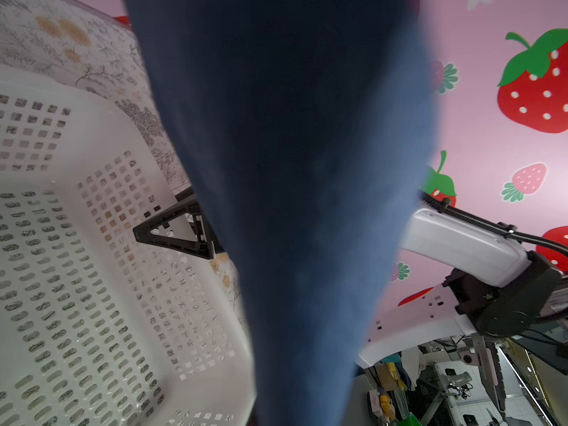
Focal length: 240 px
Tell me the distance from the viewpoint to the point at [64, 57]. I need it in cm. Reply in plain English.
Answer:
Along the camera's viewing axis, the point at [64, 57] is 36.8 cm out.
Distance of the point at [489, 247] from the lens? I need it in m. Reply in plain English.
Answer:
The distance from the camera to the point at [489, 247] is 0.271 m.
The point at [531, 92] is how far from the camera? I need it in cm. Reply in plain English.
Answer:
From the lens, the point at [531, 92] is about 49.7 cm away.
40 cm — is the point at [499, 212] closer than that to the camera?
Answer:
no
